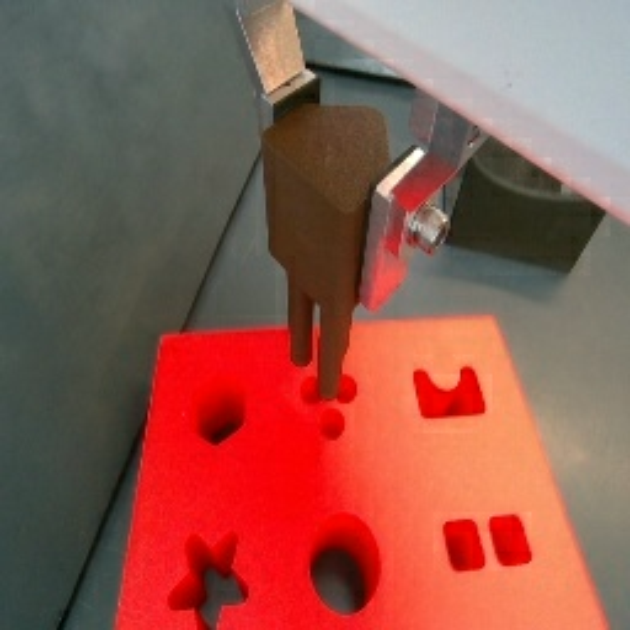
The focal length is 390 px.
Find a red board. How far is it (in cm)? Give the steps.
Location: (444, 493)
Edge pixels: (141, 473), (550, 473)
Size in the image = 550 - 141 = 409 px
Physical size: about 22.8 cm
Distance = focal length * physical size / size in the image = 390 * 22.8 / 409 = 21.7 cm
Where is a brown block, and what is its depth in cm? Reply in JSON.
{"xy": [323, 166], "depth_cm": 11.5}
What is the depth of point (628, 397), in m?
0.300
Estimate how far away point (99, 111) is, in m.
0.291
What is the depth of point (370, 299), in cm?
12.5
